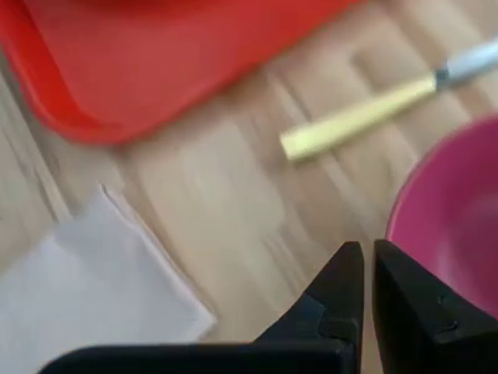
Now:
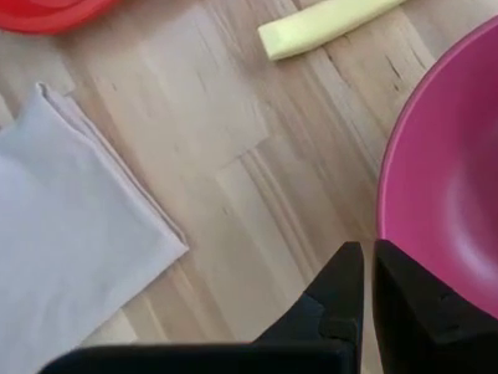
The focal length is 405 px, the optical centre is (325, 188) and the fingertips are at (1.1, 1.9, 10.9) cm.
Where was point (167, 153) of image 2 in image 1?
[200, 238]
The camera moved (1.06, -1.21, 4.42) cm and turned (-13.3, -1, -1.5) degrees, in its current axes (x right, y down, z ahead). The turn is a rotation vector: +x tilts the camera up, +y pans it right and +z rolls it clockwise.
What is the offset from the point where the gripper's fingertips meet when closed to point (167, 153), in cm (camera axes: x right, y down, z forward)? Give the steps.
Match in image 1: (200, 238)
Lens distortion: small
Without the rotation = (200, 238) rotated by (13.3, 1, 1.5) degrees = (208, 140)
Shift in x = 208 - 167 = 41 px
Pixels from centre = 208 - 325 = -117 px
Depth = (focal length * move right - pixels from centre * move ahead) / shift = (405 * 1.06 - (-117) * 4.42) / 41 = (429.3 - (-517.14)) / 41 = 946.44 / 41 = 23.1 cm
Right of the camera = (x - centre x) * depth / focal length = (167 - 325) * 23.1 / 405 = -9.0 cm
Down from the camera = (y - centre y) * depth / focal length = (153 - 188) * 23.1 / 405 = -2.0 cm
Offset = (right, down, depth) - fingertips = (-9.0, -2.0, 23.1) - (1.1, 1.9, 10.9) = (-10.1, -3.9, 12.2) cm
Between the fingers? no
